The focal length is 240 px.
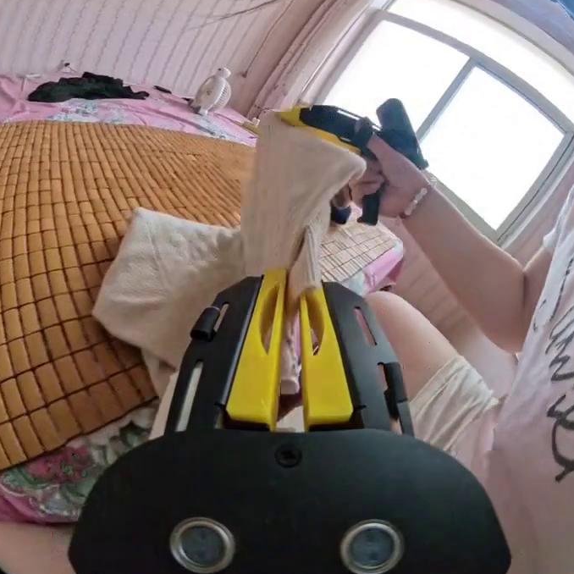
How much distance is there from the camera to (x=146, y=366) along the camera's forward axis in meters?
0.236

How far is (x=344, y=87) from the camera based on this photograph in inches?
69.03

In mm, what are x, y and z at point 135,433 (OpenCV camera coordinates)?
(-155, 151, 190)

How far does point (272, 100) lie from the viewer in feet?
6.161

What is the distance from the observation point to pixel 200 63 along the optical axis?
1.331 metres

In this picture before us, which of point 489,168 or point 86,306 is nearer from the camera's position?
point 86,306

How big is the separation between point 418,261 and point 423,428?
1.704 meters

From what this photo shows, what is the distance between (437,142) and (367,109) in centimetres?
71.5

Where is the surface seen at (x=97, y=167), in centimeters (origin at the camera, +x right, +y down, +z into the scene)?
(-43.6, -26.1, 39.9)

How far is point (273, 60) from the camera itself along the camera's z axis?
5.364 ft

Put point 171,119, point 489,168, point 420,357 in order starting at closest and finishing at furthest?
1. point 420,357
2. point 171,119
3. point 489,168

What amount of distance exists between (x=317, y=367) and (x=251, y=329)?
0.028m

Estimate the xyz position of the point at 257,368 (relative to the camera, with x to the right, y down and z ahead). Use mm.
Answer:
(-10, 26, 75)

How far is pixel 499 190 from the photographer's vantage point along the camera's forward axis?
1357 millimetres

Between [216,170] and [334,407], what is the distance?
2.582 ft

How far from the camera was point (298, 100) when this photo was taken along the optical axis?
1849mm

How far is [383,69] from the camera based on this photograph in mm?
1472

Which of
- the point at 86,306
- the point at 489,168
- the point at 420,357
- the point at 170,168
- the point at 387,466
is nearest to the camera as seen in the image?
the point at 387,466

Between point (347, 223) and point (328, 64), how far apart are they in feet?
6.290

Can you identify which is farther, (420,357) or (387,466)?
(420,357)

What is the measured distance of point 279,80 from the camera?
1.759m

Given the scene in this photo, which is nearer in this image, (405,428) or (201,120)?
(405,428)

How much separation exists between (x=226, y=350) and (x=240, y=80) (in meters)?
2.541
